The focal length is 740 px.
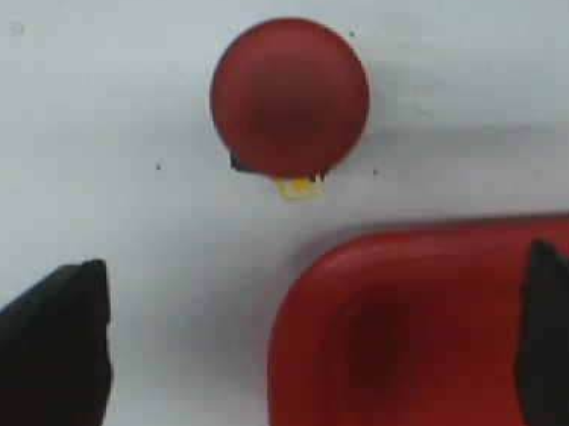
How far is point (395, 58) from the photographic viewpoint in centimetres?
25.4

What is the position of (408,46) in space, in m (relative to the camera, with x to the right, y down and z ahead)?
(0.043, -0.058, 0.254)

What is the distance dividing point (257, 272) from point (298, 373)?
0.040m

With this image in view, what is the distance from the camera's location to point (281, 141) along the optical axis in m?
0.175

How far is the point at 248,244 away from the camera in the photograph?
0.253 meters

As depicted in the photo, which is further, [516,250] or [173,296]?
[173,296]

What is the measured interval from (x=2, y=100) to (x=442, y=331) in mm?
165

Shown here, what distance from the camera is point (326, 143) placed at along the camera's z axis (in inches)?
6.92

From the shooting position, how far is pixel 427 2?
255 millimetres

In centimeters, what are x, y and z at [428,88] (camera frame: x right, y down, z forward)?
(5.0, -4.3, 25.4)

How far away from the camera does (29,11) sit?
249 millimetres

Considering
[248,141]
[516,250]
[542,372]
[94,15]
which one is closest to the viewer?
[542,372]

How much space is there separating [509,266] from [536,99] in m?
0.064

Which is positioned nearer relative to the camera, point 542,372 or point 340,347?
point 542,372

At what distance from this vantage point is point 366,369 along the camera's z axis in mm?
252

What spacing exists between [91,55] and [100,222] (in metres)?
0.056

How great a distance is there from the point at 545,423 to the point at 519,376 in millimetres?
11

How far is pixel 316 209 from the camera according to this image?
25.3cm

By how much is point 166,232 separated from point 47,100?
59 mm

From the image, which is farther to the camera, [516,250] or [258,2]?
[258,2]

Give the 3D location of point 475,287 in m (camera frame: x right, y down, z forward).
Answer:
(0.060, 0.023, 0.237)

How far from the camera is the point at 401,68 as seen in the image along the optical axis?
0.834 feet

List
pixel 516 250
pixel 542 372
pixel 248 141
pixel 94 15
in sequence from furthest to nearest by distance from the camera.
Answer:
pixel 94 15, pixel 516 250, pixel 248 141, pixel 542 372
